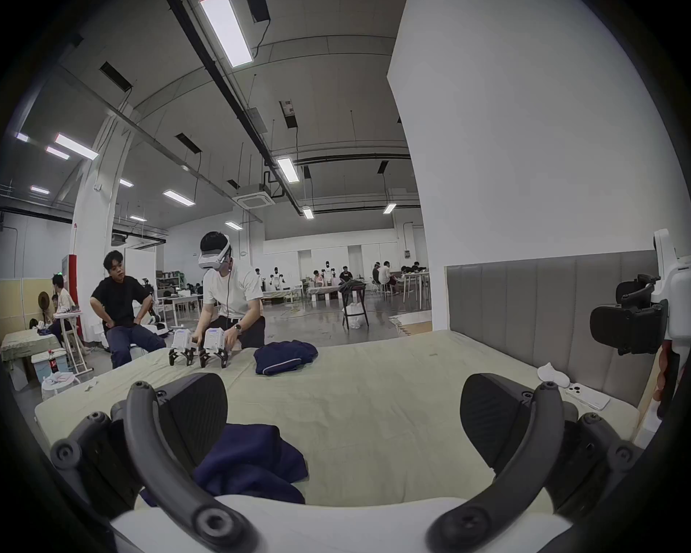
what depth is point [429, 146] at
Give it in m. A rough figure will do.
Around 1.29 metres.
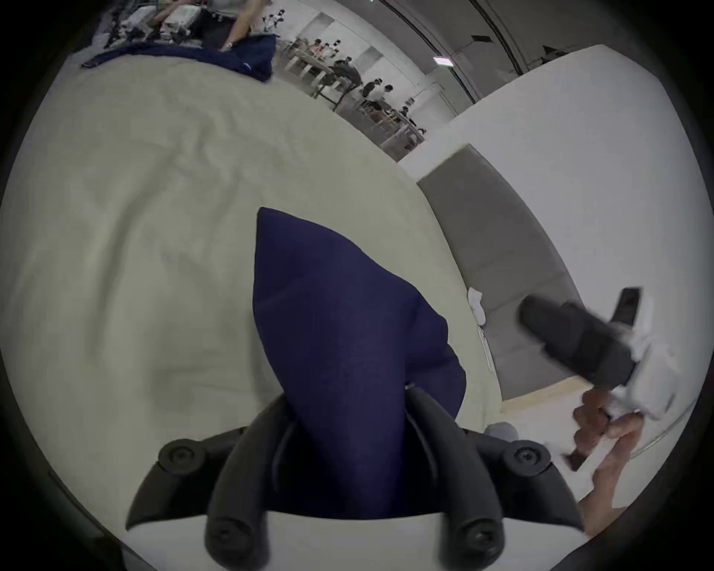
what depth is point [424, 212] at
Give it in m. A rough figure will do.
Around 0.78 metres.
